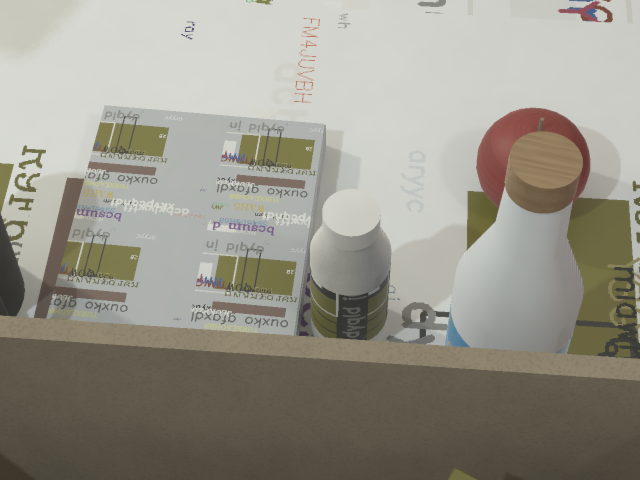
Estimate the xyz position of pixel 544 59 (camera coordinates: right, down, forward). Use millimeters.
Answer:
(150, -121, 882)

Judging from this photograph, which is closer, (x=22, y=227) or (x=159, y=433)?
(x=159, y=433)

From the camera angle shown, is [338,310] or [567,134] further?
[567,134]

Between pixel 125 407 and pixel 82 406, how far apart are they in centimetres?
2.0

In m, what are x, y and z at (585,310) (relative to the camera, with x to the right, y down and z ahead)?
(0.155, 0.041, 0.769)

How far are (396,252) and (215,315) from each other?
12.1 centimetres

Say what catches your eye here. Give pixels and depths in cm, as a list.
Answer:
- bottle (350, 269): 68.3 cm

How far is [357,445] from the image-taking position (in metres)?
0.619

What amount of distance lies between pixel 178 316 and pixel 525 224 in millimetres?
257

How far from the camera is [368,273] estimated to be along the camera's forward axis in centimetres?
68.7

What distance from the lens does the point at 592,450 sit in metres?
0.604

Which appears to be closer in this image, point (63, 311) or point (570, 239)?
point (63, 311)

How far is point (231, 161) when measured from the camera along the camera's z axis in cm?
80.7

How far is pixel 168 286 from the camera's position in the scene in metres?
0.754

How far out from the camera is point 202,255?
0.767 meters

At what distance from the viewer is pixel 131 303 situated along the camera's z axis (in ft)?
2.453

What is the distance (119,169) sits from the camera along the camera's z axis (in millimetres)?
803

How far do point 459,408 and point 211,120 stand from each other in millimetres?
314
